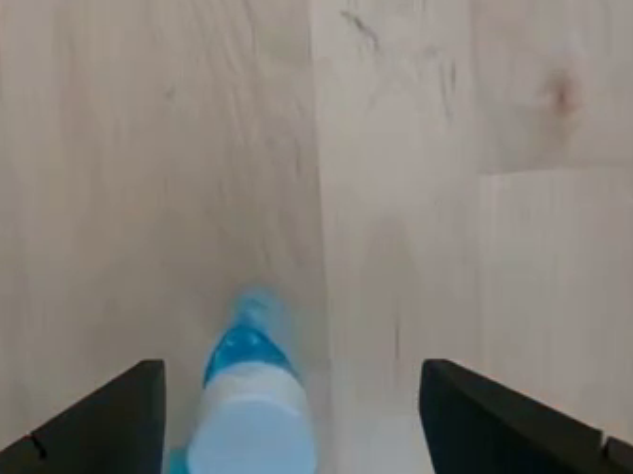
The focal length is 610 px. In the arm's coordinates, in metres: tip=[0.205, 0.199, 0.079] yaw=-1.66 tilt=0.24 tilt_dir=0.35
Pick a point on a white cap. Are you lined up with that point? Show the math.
White cap: pixel (254, 448)
Where the gripper would land: (292, 358)
Offset right in the image ≈ -0.007 m
Offset up in the image ≈ -0.015 m
Image right, in the arm's axes = (cos(yaw), sin(yaw)) = (cos(-1.66), sin(-1.66)) = (-0.089, -0.996)
Image up, in the arm's axes = (-sin(yaw), cos(yaw)) = (0.996, -0.089)
Move = offset right × image right + offset up × image up = -0.007 × (-0.089, -0.996) + (-0.015) × (0.996, -0.089) = (-0.014, 0.008) m
Target = tip + move = (0.205, 0.199) + (-0.014, 0.008) = (0.191, 0.207) m
Distance to move = √((-0.014)² + 0.008²) = 0.016 m
Lined up (within 0.02 m)? 0.016 < 0.02, so yes
